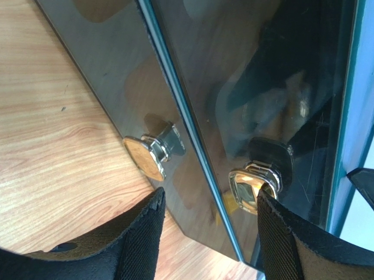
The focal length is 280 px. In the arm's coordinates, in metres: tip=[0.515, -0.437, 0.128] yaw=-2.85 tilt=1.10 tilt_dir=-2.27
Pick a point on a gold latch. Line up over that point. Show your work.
Gold latch: pixel (248, 189)
Where the gripper would land: (85, 156)
Error right in the image ≈ 0.023 m
Error up in the image ≈ -0.004 m
Image right, in the arm's axes = (cos(yaw), sin(yaw)) = (cos(-2.85), sin(-2.85)) = (-0.958, -0.287)
Image up, in the arm's axes = (-sin(yaw), cos(yaw)) = (0.287, -0.958)
Move = error right * image right + error up * image up = 0.023 * (-0.958, -0.287) + (-0.004) * (0.287, -0.958) = (-0.023, -0.003) m
Target = tip + move = (0.515, -0.437) + (-0.023, -0.003) = (0.492, -0.440) m
Length of the move = sqrt((-0.023)^2 + (-0.003)^2) = 0.023 m
Lined up to begin with (within 0.02 m)? 0.023 >= 0.02, so no
